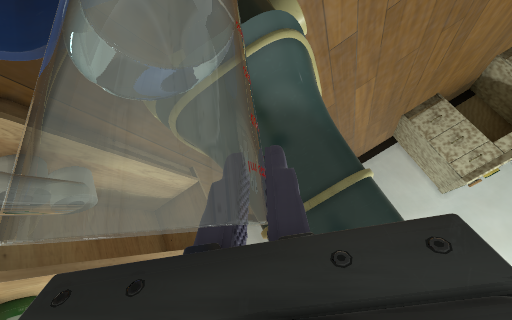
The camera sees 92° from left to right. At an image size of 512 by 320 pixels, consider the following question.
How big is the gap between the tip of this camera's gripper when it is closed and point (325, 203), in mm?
378

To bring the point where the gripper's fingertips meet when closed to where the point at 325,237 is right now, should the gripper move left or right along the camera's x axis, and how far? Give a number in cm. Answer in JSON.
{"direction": "right", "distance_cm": 1.7}

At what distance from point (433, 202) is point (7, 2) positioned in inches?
117.20

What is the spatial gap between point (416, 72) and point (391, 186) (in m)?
1.342

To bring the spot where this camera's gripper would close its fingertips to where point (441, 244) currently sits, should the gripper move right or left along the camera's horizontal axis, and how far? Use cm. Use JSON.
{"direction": "right", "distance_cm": 3.9}

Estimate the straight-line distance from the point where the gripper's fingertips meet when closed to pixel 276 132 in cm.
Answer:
38.5

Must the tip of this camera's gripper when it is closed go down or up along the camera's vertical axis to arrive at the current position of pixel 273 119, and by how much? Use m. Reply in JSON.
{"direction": "up", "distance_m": 0.087}

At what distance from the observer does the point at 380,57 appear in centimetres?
120.4

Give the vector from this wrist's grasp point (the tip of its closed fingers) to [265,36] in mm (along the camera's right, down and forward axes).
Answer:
(16, -220, 285)

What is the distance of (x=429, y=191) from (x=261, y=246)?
2.915 m

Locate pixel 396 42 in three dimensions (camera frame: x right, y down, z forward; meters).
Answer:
(0.656, -0.549, 1.160)

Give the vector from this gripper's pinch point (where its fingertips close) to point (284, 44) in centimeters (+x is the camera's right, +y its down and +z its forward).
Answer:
(5.2, -21.7, 31.0)

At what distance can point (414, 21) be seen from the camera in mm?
1087

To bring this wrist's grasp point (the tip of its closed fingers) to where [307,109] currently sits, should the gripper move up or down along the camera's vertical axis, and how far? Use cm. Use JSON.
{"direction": "up", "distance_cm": 10.8}

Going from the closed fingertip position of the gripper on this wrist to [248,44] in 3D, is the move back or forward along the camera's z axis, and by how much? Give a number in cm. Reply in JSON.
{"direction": "forward", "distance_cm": 28.7}

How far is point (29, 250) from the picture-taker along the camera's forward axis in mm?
679

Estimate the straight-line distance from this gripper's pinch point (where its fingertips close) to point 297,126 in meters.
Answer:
0.390

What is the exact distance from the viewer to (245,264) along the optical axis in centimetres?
6.0

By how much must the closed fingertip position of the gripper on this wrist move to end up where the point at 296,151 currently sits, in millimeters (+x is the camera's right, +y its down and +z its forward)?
(85, -20, 375)

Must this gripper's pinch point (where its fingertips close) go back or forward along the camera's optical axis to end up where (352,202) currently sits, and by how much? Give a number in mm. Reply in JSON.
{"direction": "forward", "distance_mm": 327}
